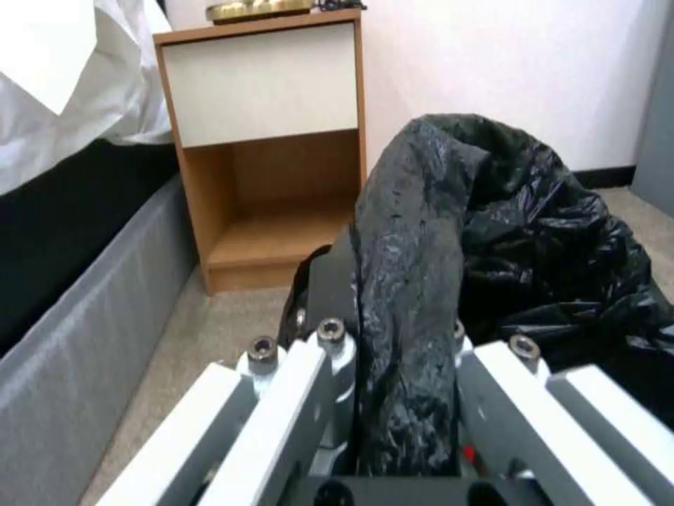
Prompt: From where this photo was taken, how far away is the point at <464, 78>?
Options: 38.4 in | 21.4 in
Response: 38.4 in

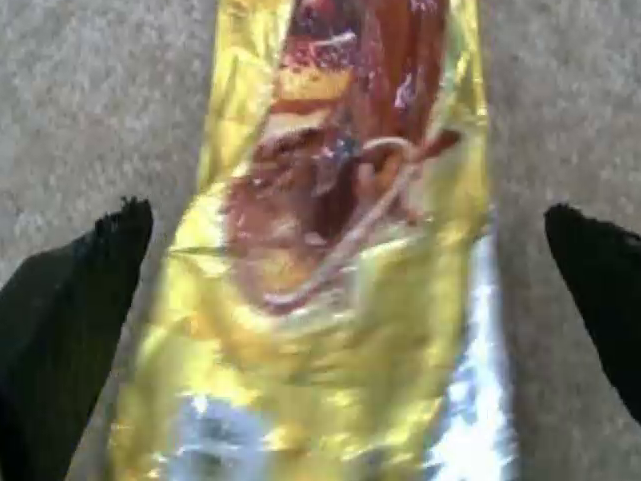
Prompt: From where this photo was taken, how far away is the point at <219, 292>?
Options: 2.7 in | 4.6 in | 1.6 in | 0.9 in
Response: 4.6 in

